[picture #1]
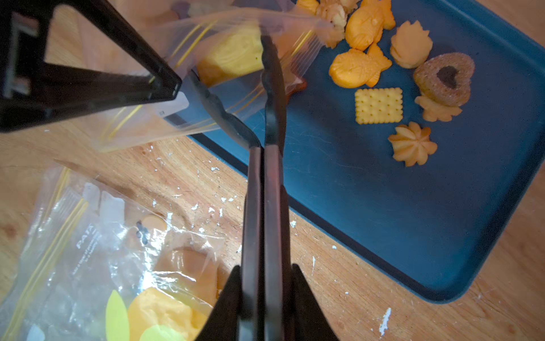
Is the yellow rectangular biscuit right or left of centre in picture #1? Right
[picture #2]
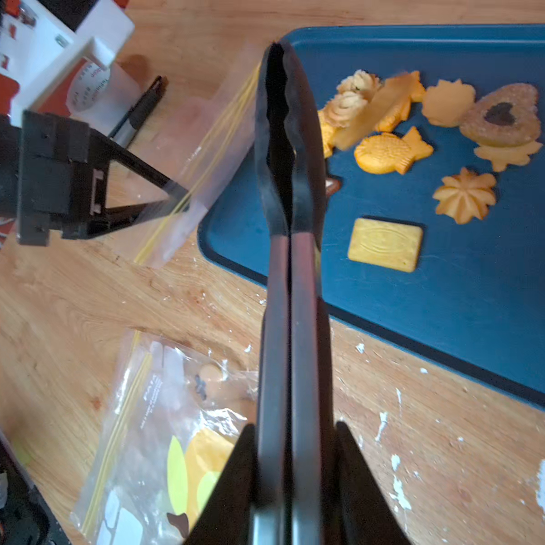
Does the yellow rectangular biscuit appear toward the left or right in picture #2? Right
